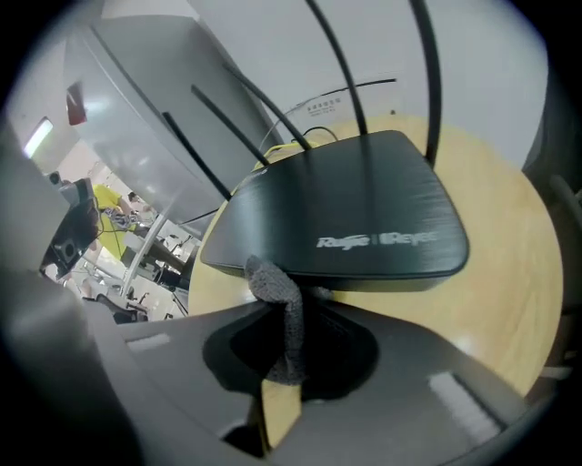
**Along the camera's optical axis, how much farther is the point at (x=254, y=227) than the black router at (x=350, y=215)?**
4.4 cm.

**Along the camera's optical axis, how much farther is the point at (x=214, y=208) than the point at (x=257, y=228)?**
29.3 cm.

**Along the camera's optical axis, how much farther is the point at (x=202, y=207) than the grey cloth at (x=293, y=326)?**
33.6 cm.

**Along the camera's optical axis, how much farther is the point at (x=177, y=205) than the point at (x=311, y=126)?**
6.8 cm.

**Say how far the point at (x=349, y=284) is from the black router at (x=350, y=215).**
4.6 cm.

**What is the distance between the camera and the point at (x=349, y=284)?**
7.9 cm.

